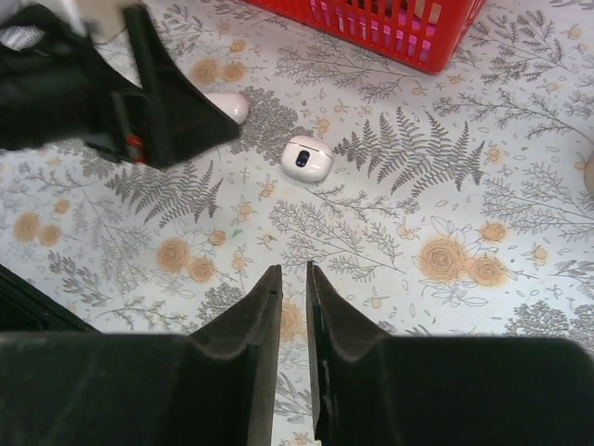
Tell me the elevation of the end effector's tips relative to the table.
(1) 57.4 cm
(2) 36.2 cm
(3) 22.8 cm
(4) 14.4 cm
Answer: (3)
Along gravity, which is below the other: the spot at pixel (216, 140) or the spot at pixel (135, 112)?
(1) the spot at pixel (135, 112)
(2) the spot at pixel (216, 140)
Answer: (2)
